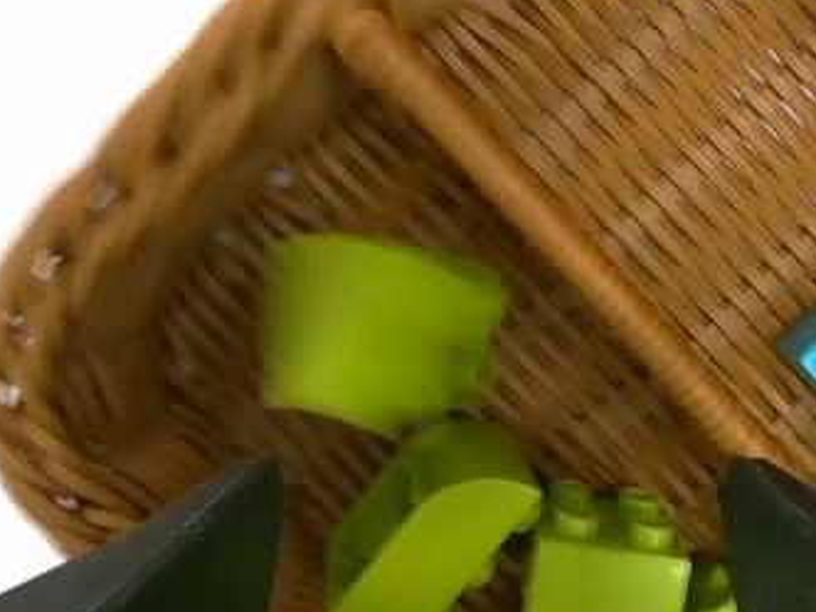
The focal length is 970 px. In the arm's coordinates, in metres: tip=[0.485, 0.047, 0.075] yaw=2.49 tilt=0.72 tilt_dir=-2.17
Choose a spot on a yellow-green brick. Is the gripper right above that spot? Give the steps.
Yellow-green brick: at (427, 529)
Spot straight below the gripper: (518, 387)
Offset right in the image ≈ -0.017 m
Offset up in the image ≈ -0.022 m
Image right, in the arm's axes = (cos(yaw), sin(yaw)) = (cos(2.49), sin(2.49)) = (-0.795, 0.606)
Image up, in the arm's axes = (-sin(yaw), cos(yaw)) = (-0.606, -0.795)
Move = offset right × image right + offset up × image up = -0.017 × (-0.795, 0.606) + (-0.022) × (-0.606, -0.795) = (0.027, 0.007) m
Goal = tip + move = (0.485, 0.047) + (0.027, 0.007) = (0.512, 0.054) m
Distance to move = √(0.027² + 0.007²) = 0.028 m
Lined up (within 0.02 m)? 0.028 ≥ 0.02, so no
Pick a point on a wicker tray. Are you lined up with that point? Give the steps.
Wicker tray: at (674, 30)
Spot straight below the gripper: (518, 387)
Offset right in the image ≈ 0.035 m
Offset up in the image ≈ 0.079 m
Image right, in the arm's axes = (cos(yaw), sin(yaw)) = (cos(2.49), sin(2.49)) = (-0.795, 0.606)
Image up, in the arm's axes = (-sin(yaw), cos(yaw)) = (-0.606, -0.795)
Move = offset right × image right + offset up × image up = 0.035 × (-0.795, 0.606) + 0.079 × (-0.606, -0.795) = (-0.076, -0.042) m
Goal = tip + move = (0.485, 0.047) + (-0.076, -0.042) = (0.409, 0.005) m
Distance to move = √((-0.076)² + (-0.042)²) = 0.087 m
Lined up (within 0.02 m)? 0.087 ≥ 0.02, so no
